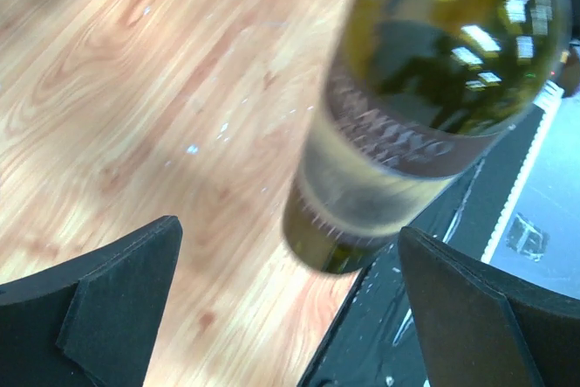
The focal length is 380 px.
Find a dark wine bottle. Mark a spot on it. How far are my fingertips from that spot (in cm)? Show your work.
Where the fingertips would meet: pixel (287, 228), depth ≈ 14.9 cm
Dark wine bottle: pixel (447, 54), depth ≈ 10.4 cm
Forward = object depth − fingertip depth = 10.4 − 14.9 = -4.5 cm
Right of the fingertips ≈ 4.5 cm
Down from the fingertips ≈ -5.4 cm
Straight-line distance = √(forward² + right² + down²) = √((-4.5)² + 4.5² + (-5.4)²) = 8.3 cm
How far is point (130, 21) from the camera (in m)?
0.40
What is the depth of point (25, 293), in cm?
7.2
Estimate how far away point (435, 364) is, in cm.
10.7
